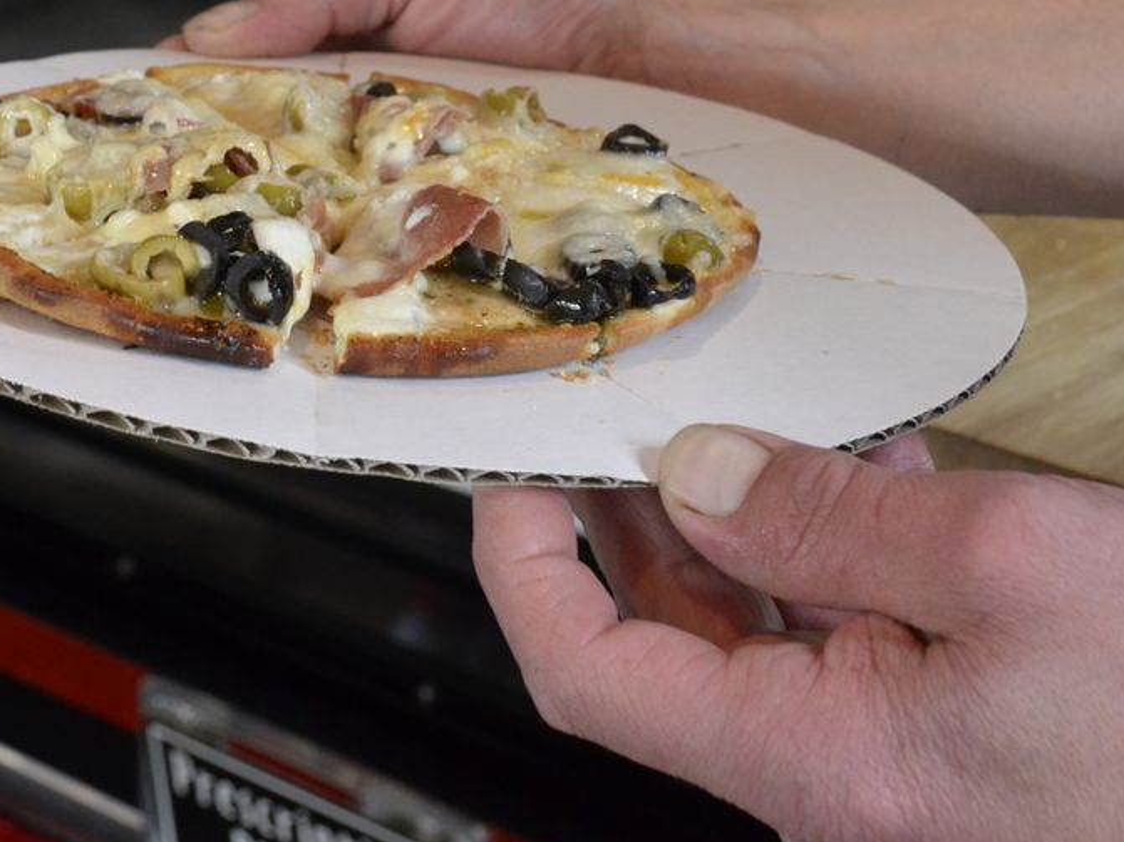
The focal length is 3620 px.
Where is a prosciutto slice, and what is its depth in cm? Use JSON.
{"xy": [407, 236], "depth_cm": 88.0}
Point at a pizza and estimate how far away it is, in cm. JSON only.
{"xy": [315, 218], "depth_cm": 90.9}
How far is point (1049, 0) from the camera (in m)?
1.041
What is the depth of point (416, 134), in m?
0.930
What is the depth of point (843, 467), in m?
0.806
